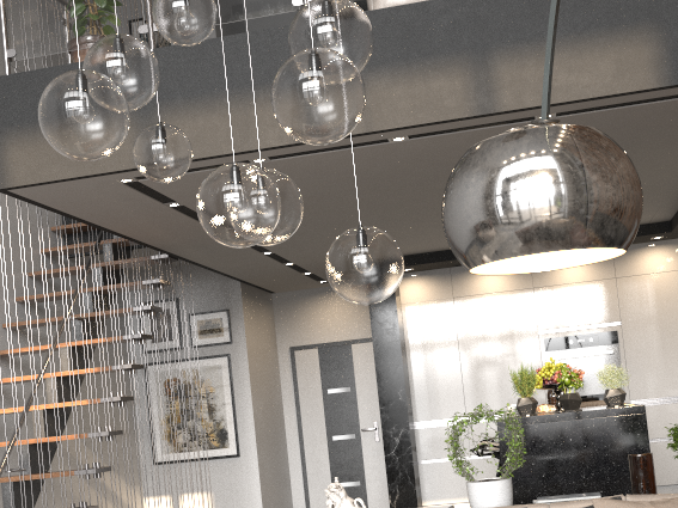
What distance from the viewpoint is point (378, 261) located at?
307 cm

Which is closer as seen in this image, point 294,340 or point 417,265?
point 417,265

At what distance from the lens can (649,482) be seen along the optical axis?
467 cm

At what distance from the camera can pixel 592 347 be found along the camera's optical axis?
9476 mm

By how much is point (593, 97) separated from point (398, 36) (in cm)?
99

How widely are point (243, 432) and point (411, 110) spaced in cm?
539

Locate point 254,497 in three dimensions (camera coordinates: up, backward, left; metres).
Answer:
(-2.31, -9.76, 0.81)

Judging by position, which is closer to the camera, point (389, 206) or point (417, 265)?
point (389, 206)

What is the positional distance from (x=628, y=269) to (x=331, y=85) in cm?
745

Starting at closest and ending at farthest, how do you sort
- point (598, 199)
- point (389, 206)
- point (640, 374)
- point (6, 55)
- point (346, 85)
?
1. point (598, 199)
2. point (346, 85)
3. point (6, 55)
4. point (389, 206)
5. point (640, 374)

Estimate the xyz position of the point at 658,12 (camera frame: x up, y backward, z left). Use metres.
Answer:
(1.12, -5.04, -1.49)

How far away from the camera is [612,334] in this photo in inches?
372

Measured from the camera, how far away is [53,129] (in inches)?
107

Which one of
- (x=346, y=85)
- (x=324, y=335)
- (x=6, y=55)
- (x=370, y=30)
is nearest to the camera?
(x=346, y=85)

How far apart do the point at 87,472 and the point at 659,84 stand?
3905mm

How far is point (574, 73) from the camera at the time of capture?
5.07 m

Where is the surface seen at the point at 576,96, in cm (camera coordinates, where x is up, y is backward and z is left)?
(74, -505, -112)

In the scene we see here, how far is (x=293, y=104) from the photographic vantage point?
258 cm

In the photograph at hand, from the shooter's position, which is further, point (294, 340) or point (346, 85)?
point (294, 340)

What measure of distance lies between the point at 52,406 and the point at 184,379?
10.4ft

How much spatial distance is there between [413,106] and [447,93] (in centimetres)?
18

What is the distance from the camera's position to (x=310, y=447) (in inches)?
429

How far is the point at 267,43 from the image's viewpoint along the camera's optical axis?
17.7ft
